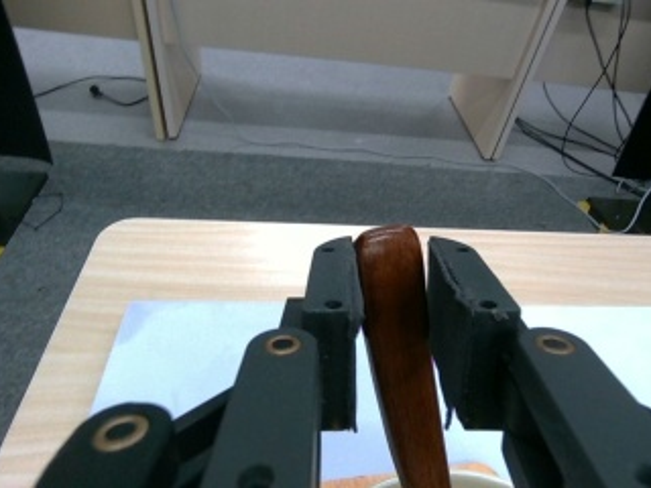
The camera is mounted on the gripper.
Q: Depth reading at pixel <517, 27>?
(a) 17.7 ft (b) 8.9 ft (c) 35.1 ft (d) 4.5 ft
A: d
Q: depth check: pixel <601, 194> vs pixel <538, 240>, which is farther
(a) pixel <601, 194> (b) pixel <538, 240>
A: a
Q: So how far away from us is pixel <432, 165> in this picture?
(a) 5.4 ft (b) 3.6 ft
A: a
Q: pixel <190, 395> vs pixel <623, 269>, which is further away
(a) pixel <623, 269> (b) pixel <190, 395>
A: a
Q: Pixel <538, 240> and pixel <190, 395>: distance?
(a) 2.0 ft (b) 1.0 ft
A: b
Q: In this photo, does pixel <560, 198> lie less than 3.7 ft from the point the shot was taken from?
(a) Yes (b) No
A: b
